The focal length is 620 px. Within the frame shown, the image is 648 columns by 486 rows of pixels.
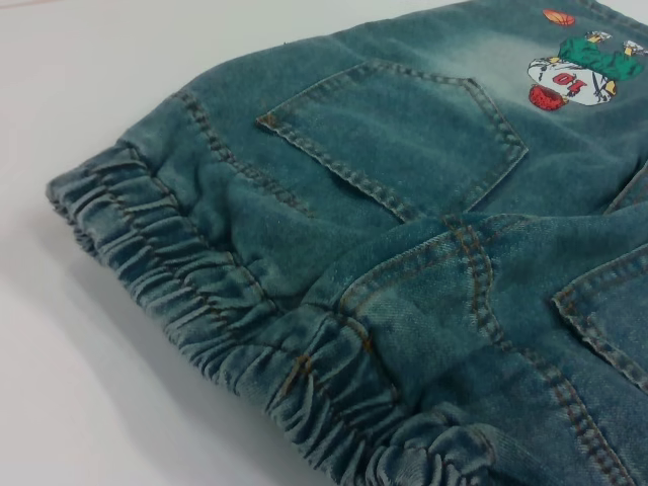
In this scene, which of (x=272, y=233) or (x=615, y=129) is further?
(x=615, y=129)

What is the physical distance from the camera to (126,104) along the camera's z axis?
0.341 m

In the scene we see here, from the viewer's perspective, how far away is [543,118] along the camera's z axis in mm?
387

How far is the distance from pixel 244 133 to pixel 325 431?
170mm

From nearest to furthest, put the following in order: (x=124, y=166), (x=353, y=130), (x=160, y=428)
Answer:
(x=160, y=428)
(x=124, y=166)
(x=353, y=130)

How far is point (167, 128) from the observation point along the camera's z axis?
308mm

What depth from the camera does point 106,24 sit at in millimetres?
396

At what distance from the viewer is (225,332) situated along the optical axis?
0.235m

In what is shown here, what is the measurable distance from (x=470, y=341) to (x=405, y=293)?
32 millimetres

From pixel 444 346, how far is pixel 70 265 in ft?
0.518

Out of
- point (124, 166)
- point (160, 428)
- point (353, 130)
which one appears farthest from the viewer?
point (353, 130)

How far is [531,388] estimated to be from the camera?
9.23 inches

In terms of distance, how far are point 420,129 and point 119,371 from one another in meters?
0.217

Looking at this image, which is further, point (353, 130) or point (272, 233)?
point (353, 130)

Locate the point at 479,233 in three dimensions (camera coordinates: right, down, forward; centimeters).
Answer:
(7.3, -0.6, 27.8)

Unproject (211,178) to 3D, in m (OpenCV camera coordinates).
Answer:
(-0.050, -0.032, 0.294)

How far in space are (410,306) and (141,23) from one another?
0.275 m

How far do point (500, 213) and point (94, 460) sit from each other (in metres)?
0.216

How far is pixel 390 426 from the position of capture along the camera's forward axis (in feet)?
0.726

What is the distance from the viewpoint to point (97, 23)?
0.395 meters

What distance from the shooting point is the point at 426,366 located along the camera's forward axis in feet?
0.771

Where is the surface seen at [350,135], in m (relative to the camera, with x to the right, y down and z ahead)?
(0.019, -0.062, 0.342)

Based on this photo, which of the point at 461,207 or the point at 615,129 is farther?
the point at 615,129
